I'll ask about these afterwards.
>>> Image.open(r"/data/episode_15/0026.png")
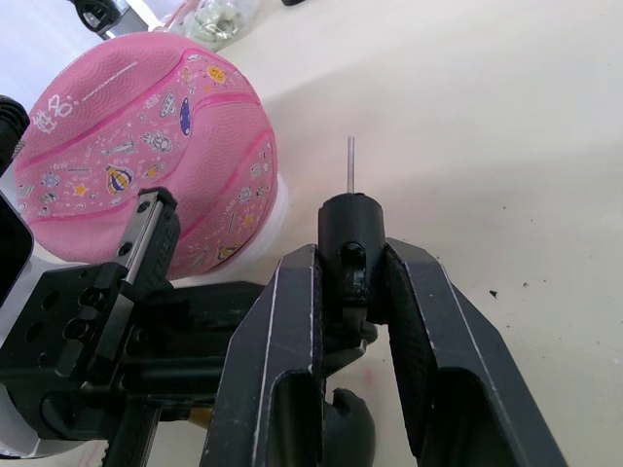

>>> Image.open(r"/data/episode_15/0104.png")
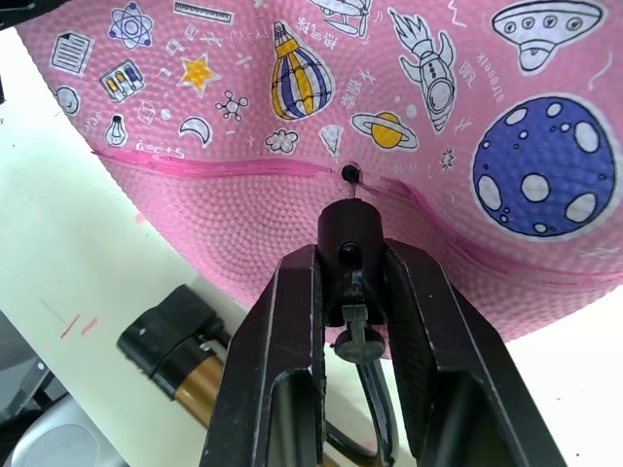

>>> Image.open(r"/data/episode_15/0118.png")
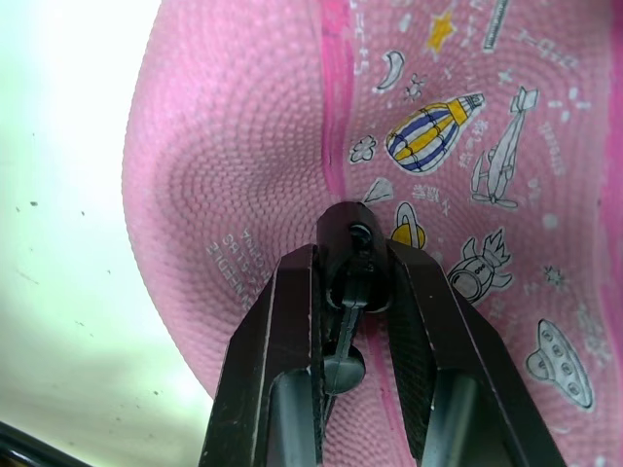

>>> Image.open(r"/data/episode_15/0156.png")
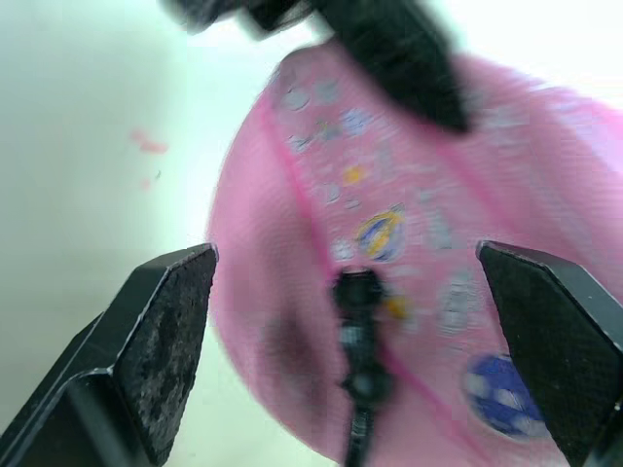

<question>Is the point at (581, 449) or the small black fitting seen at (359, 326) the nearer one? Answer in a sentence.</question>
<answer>The point at (581, 449) is closest.</answer>
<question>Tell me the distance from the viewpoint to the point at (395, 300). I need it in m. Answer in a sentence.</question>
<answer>I'd estimate 0.122 meters.</answer>
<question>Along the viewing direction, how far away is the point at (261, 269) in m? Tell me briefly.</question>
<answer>Looks like 0.134 meters.</answer>
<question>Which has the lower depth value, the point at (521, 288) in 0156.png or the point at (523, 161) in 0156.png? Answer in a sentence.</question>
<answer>That's the point at (521, 288) in 0156.png.</answer>
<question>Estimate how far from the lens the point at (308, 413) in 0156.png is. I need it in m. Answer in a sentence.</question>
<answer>Its depth is about 0.123 meters.</answer>
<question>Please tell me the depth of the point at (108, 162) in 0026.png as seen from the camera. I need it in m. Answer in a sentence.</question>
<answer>It's roughly 0.236 meters from the lens.</answer>
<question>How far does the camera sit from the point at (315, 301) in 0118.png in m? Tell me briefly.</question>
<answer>0.074 meters, roughly.</answer>
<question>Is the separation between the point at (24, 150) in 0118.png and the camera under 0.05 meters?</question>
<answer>Nope</answer>
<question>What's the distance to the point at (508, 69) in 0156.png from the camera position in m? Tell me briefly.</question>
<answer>Somewhere near 0.108 meters.</answer>
